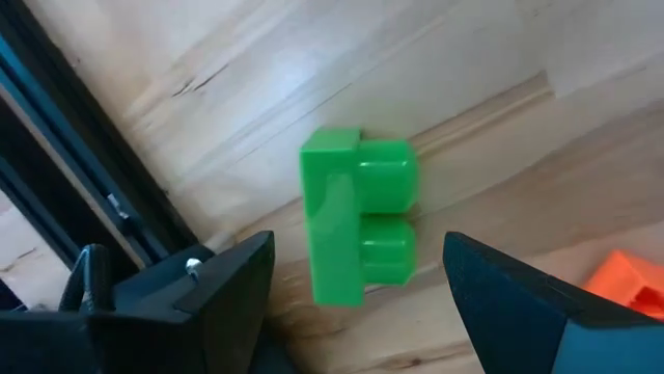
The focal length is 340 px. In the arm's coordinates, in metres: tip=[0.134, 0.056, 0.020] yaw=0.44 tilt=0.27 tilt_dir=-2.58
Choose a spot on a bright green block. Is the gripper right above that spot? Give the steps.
Bright green block: pixel (358, 172)
Going straight down, the gripper lands at: (373, 226)
Offset right in the image ≈ -0.005 m
Offset up in the image ≈ 0.021 m
Image right, in the arm's axes = (cos(yaw), sin(yaw)) = (cos(0.44), sin(0.44)) = (0.905, 0.426)
Image up, in the arm's axes = (-sin(yaw), cos(yaw)) = (-0.426, 0.905)
Move = offset right × image right + offset up × image up = -0.005 × (0.905, 0.426) + 0.021 × (-0.426, 0.905) = (-0.013, 0.017) m
New position = tip + move = (0.134, 0.056) + (-0.013, 0.017) = (0.121, 0.073) m
Distance to move = √((-0.013)² + 0.017²) = 0.021 m
Lined up (within 0.02 m)? 0.021 ≥ 0.02, so no
